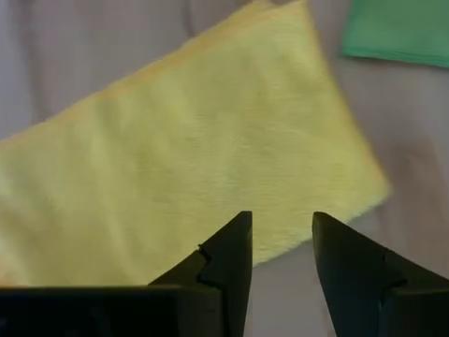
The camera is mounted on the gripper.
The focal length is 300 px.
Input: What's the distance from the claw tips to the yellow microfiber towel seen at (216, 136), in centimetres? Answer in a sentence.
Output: The gap between the jaw tips and the yellow microfiber towel seen at (216, 136) is about 10.4 cm.
